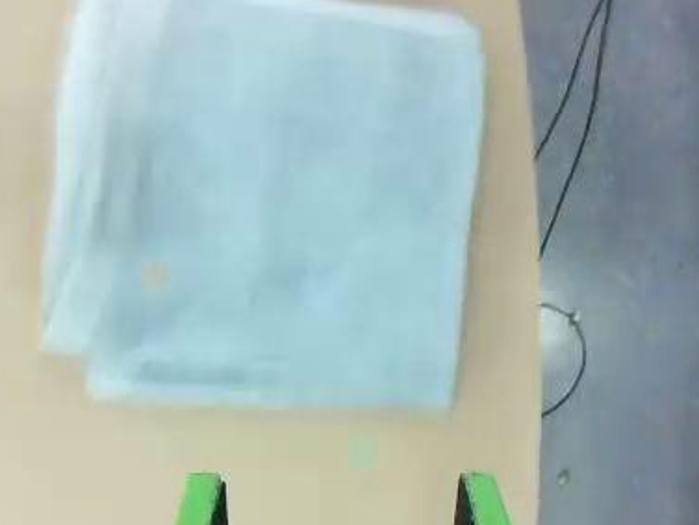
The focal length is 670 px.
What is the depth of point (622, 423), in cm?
128.0
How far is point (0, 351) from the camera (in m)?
0.31
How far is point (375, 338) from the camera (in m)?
0.29
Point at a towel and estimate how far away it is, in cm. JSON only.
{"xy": [266, 266], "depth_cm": 27.7}
